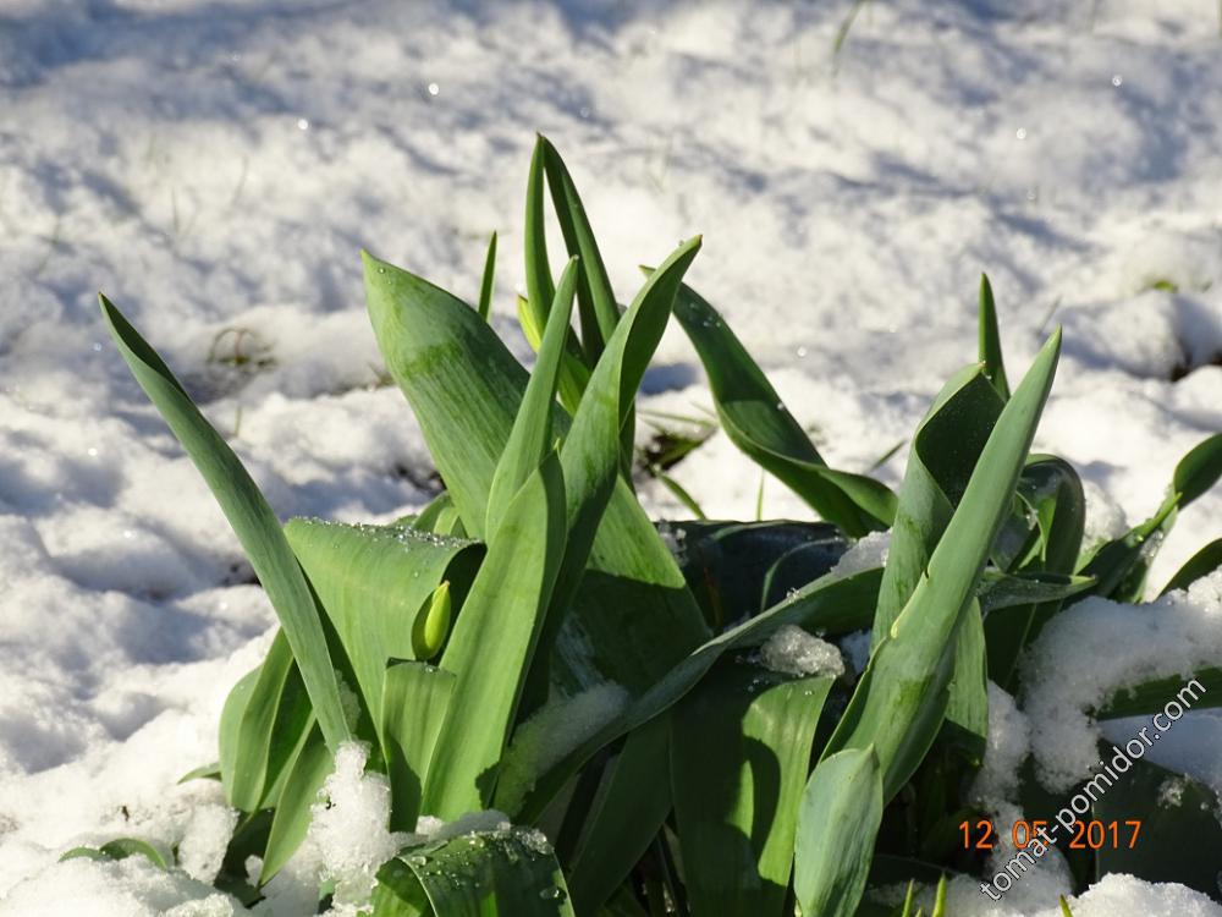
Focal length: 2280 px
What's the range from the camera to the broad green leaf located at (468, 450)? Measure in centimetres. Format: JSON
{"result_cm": 71.2}
